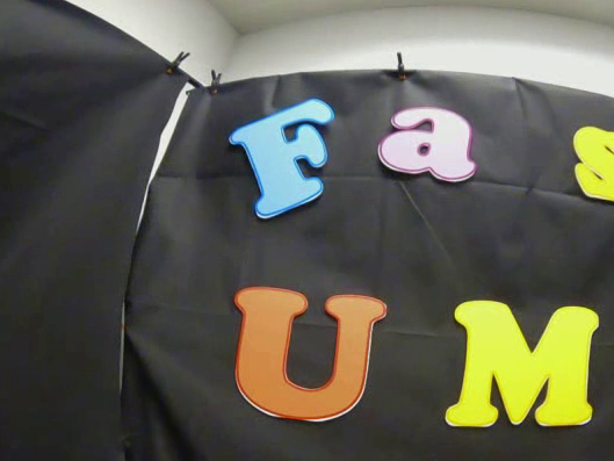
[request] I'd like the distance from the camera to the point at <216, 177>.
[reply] The depth is 933 mm.
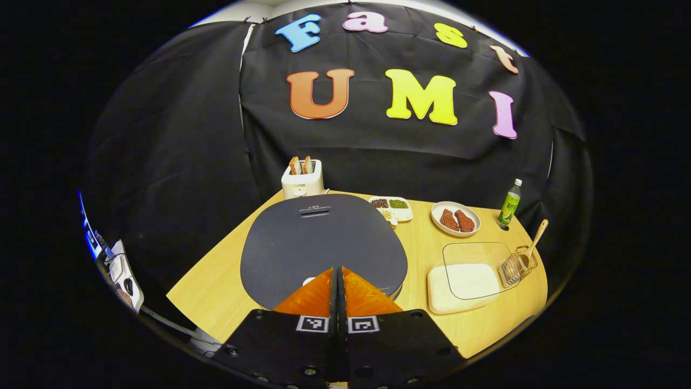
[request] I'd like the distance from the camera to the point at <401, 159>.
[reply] The depth is 751 mm.
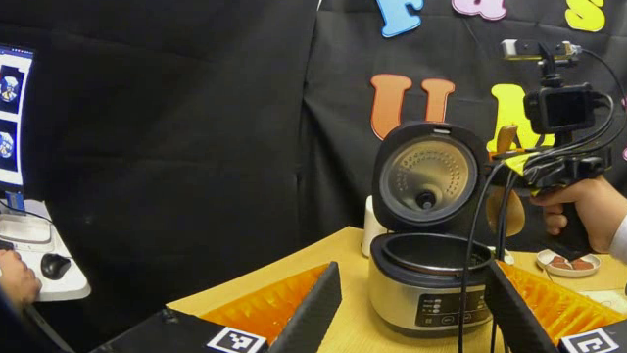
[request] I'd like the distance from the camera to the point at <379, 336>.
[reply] The depth is 431 mm.
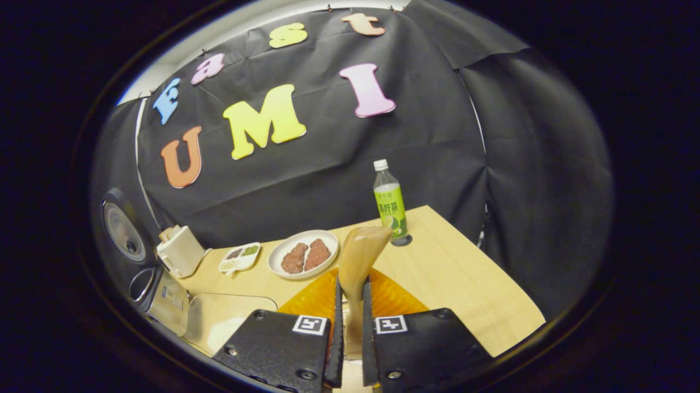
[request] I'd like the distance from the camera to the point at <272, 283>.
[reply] The depth is 347 mm.
